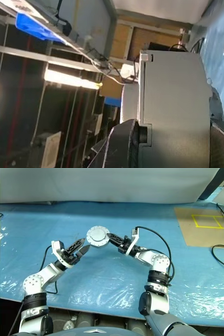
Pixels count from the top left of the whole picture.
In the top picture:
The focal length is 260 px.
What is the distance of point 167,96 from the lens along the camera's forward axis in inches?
3.69

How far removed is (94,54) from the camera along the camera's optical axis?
3.703 ft

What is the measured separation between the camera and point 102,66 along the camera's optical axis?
4.567ft

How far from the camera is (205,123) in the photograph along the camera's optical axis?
8.7 centimetres

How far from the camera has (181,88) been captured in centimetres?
9.6

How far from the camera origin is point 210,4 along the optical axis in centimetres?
104.3

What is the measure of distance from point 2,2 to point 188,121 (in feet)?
1.739

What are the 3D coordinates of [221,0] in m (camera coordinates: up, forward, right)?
(0.276, 0.848, 0.360)

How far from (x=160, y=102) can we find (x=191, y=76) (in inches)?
0.71

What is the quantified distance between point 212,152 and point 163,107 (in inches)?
0.89

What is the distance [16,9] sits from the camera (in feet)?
1.861

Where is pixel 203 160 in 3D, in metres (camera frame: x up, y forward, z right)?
(-0.026, 0.085, 0.031)

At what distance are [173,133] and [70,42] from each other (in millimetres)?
780

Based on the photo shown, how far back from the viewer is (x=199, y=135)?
86 mm

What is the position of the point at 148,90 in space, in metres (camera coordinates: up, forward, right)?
(-0.003, 0.096, 0.013)

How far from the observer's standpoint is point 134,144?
7.9cm

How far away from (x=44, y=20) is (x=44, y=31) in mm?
181

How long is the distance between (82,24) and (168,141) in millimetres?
869
